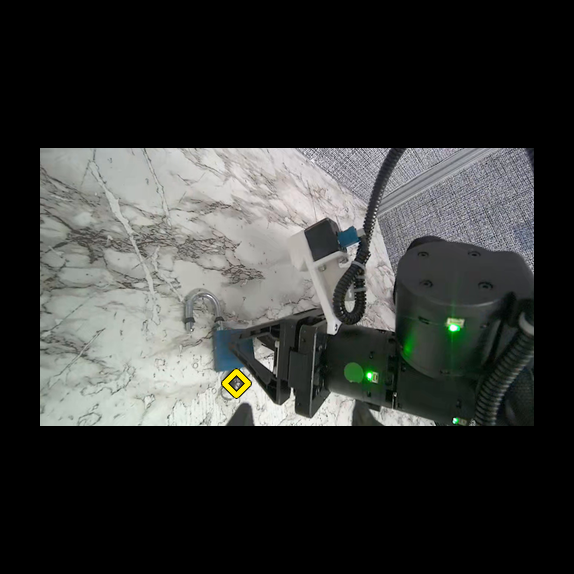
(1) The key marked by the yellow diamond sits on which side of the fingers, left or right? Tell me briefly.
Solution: Left, as far as I can tell.
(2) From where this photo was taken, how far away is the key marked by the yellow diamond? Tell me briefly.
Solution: 10.6in, roughly.
